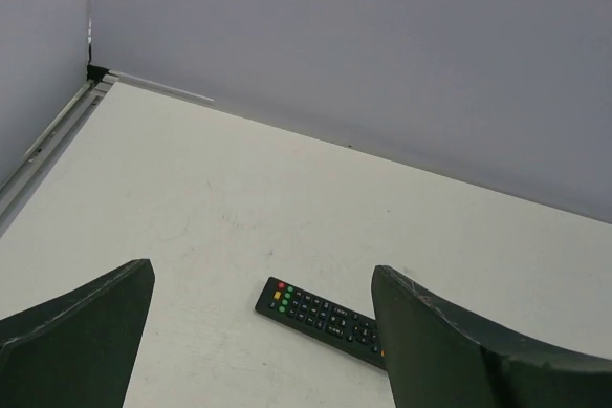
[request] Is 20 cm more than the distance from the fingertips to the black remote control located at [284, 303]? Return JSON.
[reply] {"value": false}
